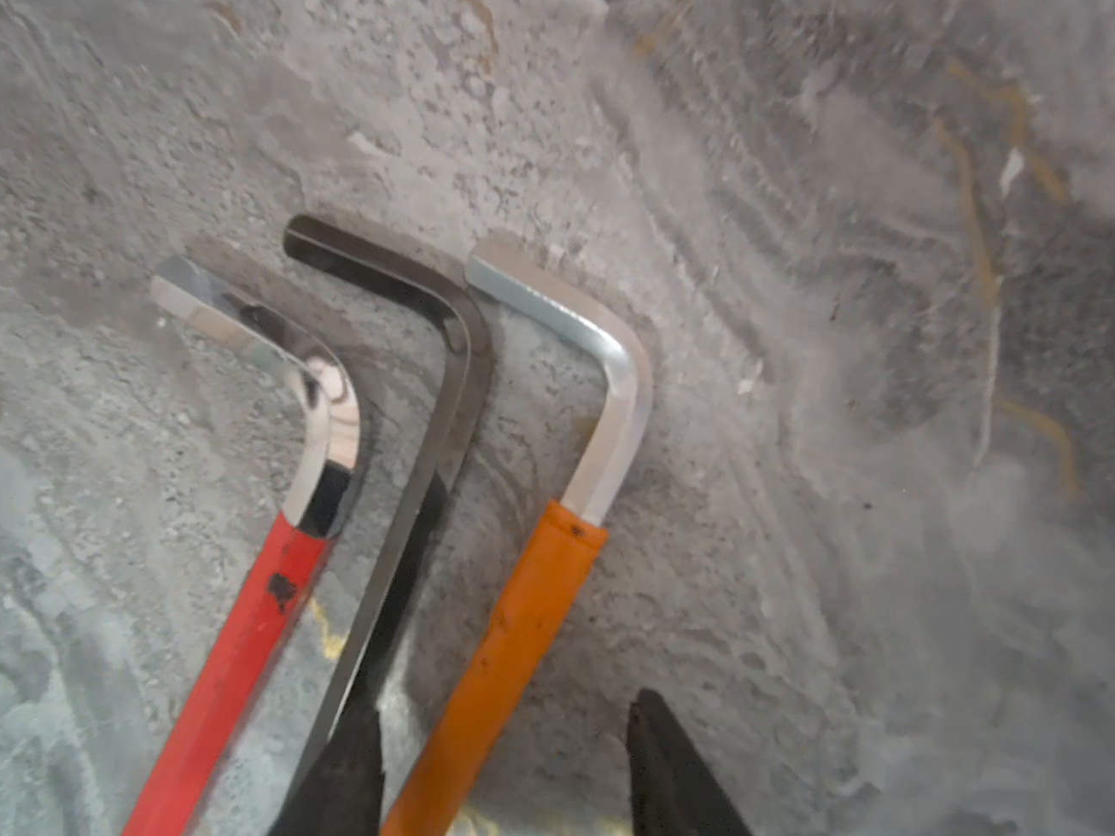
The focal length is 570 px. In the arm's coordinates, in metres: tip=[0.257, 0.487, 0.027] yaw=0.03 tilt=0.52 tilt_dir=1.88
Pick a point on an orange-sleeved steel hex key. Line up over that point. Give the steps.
Orange-sleeved steel hex key: at (514, 609)
Where the gripper would land: (492, 720)
Gap right in the picture ≈ 0.004 m
Gap up in the picture ≈ 0.018 m
Picture right, in the arm's axes = (cos(yaw), sin(yaw)) = (cos(0.03), sin(0.03)) = (1.000, 0.030)
Picture up, in the arm's axes = (-sin(yaw), cos(yaw)) = (-0.030, 1.000)
Move = gap right · picture right + gap up · picture up = 0.004 · (1.000, 0.030) + 0.018 · (-0.030, 1.000) = (0.003, 0.018) m
Goal = tip + move = (0.257, 0.487) + (0.003, 0.018) = (0.260, 0.505) m
Distance to move = √(0.003² + 0.018²) = 0.018 m
Already lined up (within 0.02 m)? 0.018 < 0.02, so yes
